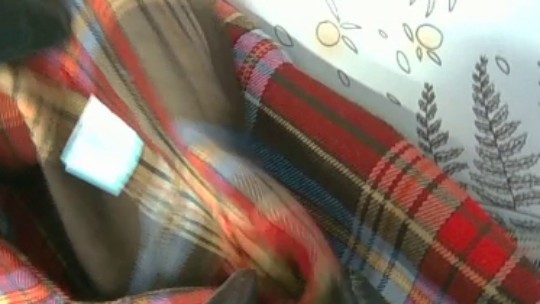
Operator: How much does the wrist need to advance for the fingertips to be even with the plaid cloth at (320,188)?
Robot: 1 inch.
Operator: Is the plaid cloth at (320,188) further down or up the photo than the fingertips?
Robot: The plaid cloth at (320,188) is further up in the photo.
